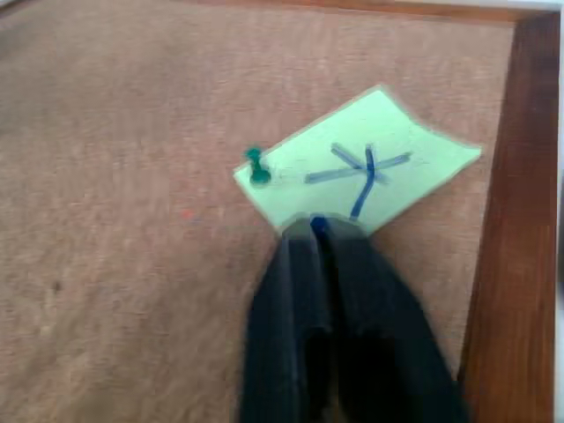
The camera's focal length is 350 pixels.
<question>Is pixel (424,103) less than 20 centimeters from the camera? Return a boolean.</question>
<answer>true</answer>
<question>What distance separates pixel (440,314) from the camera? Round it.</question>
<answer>9 centimeters</answer>
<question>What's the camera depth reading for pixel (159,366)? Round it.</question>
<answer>9 centimeters</answer>
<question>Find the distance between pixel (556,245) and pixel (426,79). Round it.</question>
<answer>10 centimeters</answer>
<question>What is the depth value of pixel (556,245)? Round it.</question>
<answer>10 centimeters</answer>
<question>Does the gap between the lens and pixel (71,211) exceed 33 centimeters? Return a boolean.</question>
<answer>false</answer>
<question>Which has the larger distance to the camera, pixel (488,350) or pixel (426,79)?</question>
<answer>pixel (426,79)</answer>
